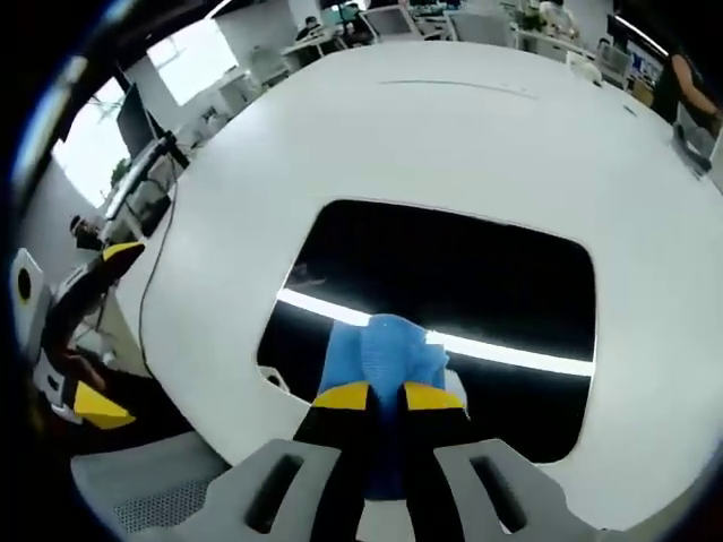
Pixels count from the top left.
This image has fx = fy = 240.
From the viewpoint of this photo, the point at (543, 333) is one hundred eleven millimetres away.
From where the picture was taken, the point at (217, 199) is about two hundred ninety-one millimetres away.
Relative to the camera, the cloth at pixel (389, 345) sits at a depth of one hundred eleven millimetres.
